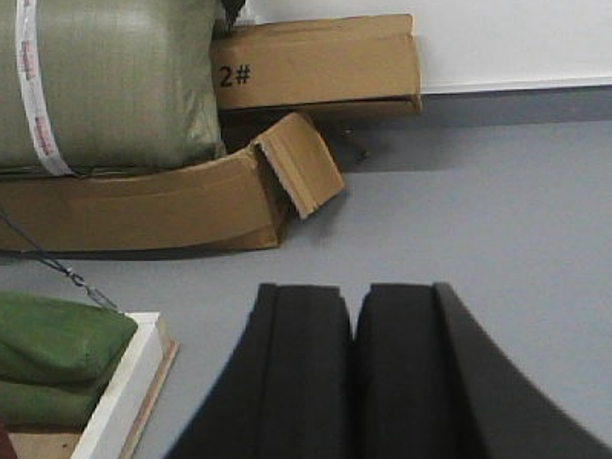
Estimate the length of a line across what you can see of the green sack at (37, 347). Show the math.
Actual size ~ 15.2 cm
Edges: (34, 382), (43, 296)
Size in pixels = sqrt((43 - 34)**2 + (382 - 296)**2) = 86 px
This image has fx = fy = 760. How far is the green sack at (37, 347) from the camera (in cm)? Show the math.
Distance from the camera = focal length * actual size / size in pixels = 760 * 15.2 / 86 = 134.3 cm
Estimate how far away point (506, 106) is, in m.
2.095
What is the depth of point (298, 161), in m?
1.709
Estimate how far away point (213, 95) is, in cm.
166.1
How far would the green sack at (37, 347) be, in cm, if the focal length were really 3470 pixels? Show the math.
Distance from the camera = focal length * actual size / size in pixels = 3470 * 15.2 / 86 = 613.3 cm
